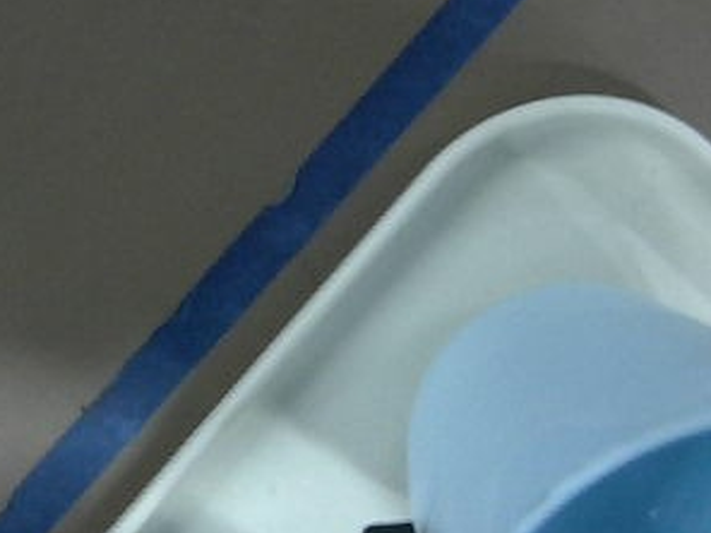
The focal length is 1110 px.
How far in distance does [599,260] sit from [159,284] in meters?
0.078

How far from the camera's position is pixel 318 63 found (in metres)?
0.189

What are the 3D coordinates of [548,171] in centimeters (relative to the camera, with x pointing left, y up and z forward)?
(-3.4, 1.7, 19.5)

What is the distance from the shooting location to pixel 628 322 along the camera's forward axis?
182mm

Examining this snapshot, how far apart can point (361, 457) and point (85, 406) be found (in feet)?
0.164

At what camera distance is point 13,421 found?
198 millimetres

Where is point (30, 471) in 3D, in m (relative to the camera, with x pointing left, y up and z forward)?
(0.058, -0.036, 0.200)

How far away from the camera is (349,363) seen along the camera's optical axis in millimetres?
199

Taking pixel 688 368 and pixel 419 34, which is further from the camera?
pixel 419 34

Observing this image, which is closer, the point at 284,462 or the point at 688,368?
the point at 688,368

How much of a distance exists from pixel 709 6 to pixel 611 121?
1.11 inches

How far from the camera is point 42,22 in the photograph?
181 millimetres

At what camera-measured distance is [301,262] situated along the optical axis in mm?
197

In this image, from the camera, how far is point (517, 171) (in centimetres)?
19.4

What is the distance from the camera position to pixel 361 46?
0.189 m

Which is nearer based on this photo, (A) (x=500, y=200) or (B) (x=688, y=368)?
(B) (x=688, y=368)

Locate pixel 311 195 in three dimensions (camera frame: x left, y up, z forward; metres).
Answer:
(0.008, 0.012, 0.194)

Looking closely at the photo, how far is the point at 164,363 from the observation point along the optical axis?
0.198m

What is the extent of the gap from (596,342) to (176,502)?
81mm

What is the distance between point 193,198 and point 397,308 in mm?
41
